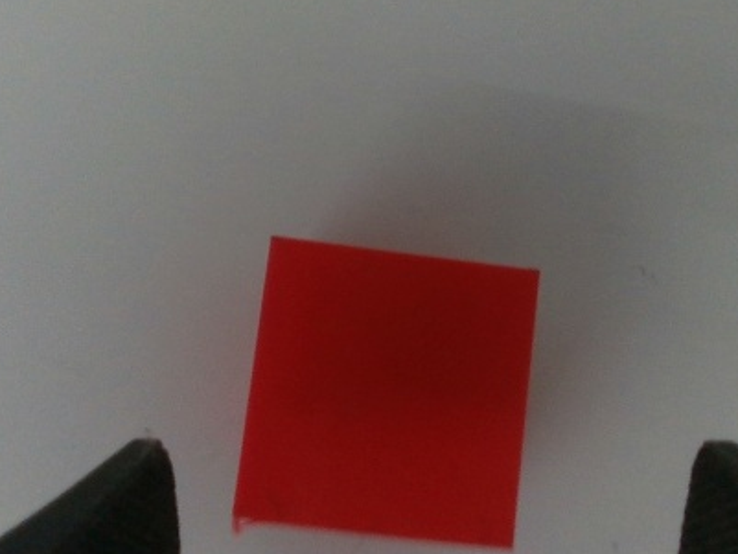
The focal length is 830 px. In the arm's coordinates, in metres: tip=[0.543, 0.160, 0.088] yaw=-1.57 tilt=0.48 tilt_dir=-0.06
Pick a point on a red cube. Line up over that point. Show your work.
Red cube: pixel (385, 424)
Going straight down, the gripper lands at: (413, 479)
Error right in the image ≈ -0.005 m
Error up in the image ≈ 0.010 m
Image right, in the arm's axes = (cos(yaw), sin(yaw)) = (cos(-1.57), sin(-1.57)) = (0.001, -1.000)
Image up, in the arm's axes = (-sin(yaw), cos(yaw)) = (1.000, 0.001)
Move = error right × image right + error up × image up = -0.005 × (0.001, -1.000) + 0.010 × (1.000, 0.001) = (0.010, 0.005) m
New position = tip + move = (0.543, 0.160) + (0.010, 0.005) = (0.553, 0.165) m
Length of the move = √(0.010² + 0.005²) = 0.011 m
Already lined up (within 0.02 m)? 0.011 < 0.02, so yes
